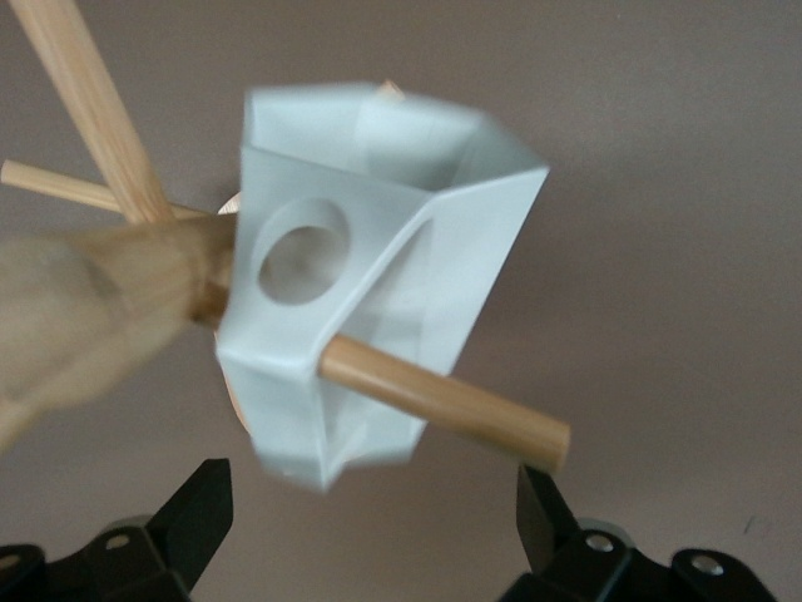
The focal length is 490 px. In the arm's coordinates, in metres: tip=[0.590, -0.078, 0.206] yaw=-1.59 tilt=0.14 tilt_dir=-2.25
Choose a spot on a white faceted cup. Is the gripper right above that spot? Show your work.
White faceted cup: at (375, 276)
Where the gripper would land: (360, 339)
Error right in the image ≈ 0.000 m
Error up in the image ≈ 0.078 m
Image right, in the arm's axes = (cos(yaw), sin(yaw)) = (cos(-1.59), sin(-1.59)) = (-0.019, -1.000)
Image up, in the arm's axes = (-sin(yaw), cos(yaw)) = (1.000, -0.019)
Move = error right · image right + error up · image up = 0.000 · (-0.019, -1.000) + 0.078 · (1.000, -0.019) = (0.078, -0.001) m
New position = tip + move = (0.590, -0.078) + (0.078, -0.001) = (0.668, -0.079) m
Distance to move = √(0.078² + (-0.001)²) = 0.078 m
Lined up (within 0.02 m)? 0.078 ≥ 0.02, so no
